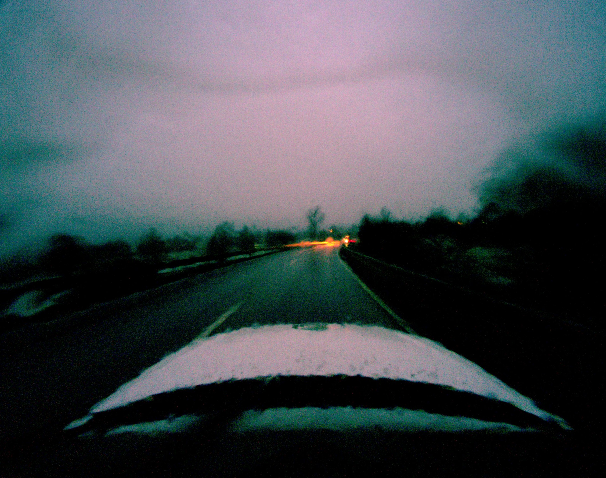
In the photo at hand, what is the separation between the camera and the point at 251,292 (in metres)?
6.42

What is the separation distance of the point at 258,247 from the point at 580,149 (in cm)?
1903

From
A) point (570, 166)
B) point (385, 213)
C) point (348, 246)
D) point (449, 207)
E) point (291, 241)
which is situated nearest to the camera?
point (570, 166)

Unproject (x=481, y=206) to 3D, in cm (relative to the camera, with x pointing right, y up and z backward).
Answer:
(703, 123, -914)

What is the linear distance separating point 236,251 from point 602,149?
16.2m

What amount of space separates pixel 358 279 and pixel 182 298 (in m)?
5.80

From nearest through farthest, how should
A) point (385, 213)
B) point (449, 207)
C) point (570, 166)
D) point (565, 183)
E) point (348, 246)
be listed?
point (565, 183), point (570, 166), point (348, 246), point (449, 207), point (385, 213)

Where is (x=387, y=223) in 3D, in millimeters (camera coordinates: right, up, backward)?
(10779, 1907, -30638)

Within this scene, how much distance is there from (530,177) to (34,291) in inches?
522

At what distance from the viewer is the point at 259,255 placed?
69.2ft

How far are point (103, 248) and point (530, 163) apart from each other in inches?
1724

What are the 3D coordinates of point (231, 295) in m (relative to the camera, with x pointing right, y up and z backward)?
(-2.07, -1.54, -6.16)

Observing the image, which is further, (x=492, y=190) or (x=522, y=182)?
(x=492, y=190)

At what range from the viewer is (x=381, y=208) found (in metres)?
41.0

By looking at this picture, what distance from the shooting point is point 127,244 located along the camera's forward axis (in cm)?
3347

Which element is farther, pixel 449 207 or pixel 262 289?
pixel 449 207

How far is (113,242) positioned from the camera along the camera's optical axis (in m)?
32.4

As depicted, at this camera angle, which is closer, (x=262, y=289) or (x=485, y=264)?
(x=262, y=289)

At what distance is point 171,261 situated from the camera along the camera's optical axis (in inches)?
354

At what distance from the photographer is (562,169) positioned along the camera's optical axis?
6.45 meters

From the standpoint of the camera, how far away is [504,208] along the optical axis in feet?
28.5

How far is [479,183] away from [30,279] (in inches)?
508

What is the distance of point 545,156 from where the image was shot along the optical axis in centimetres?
671
